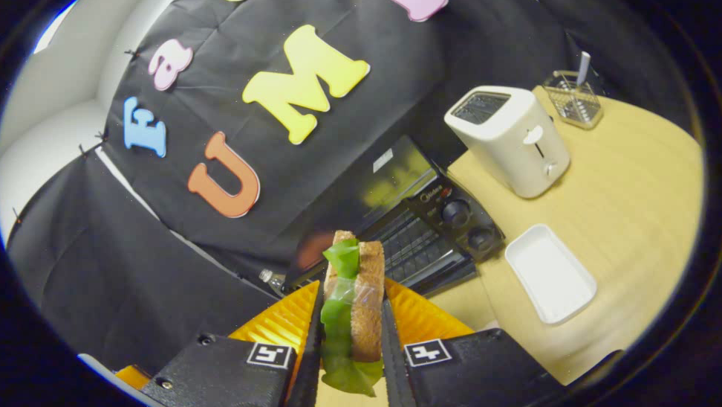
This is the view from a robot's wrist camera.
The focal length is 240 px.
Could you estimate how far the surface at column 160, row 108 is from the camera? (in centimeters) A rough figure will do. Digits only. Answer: 63
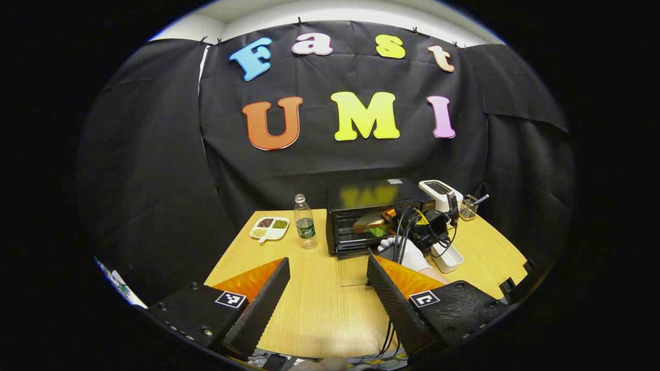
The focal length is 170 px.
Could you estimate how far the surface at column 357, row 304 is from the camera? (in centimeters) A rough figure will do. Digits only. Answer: 30
